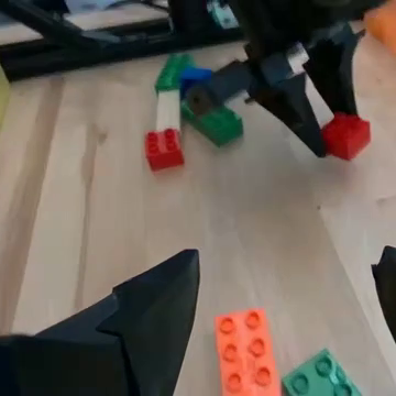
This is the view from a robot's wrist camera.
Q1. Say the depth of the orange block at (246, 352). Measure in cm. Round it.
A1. 20

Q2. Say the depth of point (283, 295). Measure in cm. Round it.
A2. 24

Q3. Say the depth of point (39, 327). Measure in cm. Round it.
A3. 26

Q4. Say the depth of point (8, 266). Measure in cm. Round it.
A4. 30

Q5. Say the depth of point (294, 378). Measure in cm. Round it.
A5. 19

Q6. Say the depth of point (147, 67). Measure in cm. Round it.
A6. 47

